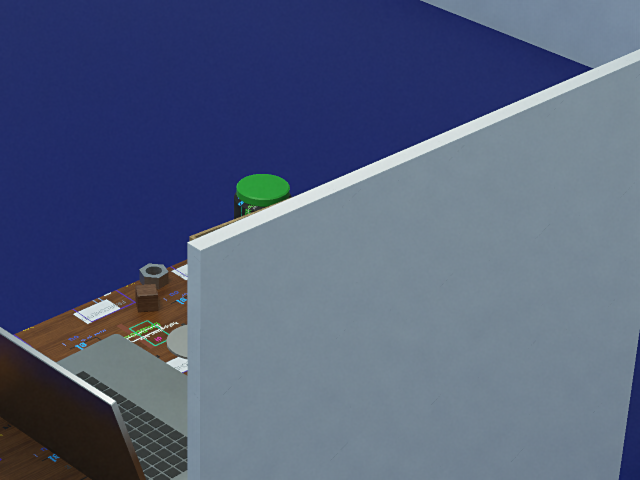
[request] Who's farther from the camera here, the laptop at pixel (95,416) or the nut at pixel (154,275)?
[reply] the nut
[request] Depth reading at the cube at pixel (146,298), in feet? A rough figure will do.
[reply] approximately 9 ft
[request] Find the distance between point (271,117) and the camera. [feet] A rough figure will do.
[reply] approximately 17 ft
